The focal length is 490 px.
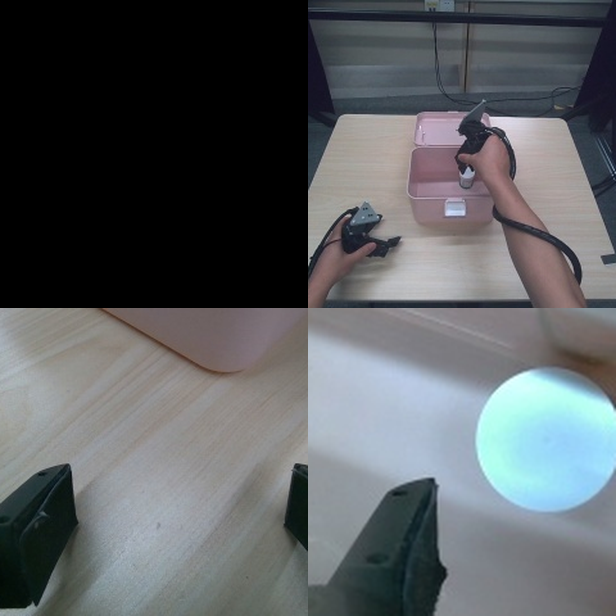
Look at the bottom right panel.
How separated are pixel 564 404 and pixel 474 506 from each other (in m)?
0.075

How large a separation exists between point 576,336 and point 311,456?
0.379ft

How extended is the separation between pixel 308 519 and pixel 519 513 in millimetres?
88

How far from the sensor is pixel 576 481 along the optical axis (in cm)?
13.5

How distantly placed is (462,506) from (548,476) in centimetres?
6.7

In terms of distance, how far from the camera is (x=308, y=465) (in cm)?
20.8

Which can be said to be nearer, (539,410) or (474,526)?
(539,410)

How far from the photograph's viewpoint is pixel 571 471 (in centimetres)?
13.5

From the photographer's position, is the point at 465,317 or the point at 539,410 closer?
the point at 539,410

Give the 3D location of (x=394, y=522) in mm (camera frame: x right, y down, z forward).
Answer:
(-11, 10, 86)

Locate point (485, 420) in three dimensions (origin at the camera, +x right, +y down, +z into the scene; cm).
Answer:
(0.7, -1.2, 13.8)

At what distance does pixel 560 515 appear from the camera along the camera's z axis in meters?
0.191

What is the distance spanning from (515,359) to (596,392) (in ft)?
0.206

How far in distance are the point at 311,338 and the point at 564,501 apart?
12.6 centimetres

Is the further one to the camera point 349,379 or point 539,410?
point 349,379

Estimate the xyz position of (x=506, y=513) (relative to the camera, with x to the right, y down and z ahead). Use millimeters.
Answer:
(18, 20, 195)

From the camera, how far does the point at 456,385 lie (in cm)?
19.4

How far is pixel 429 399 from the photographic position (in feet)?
0.645

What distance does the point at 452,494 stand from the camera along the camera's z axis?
0.198m

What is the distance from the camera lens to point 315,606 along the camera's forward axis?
67mm

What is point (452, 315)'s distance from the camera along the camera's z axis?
0.626ft
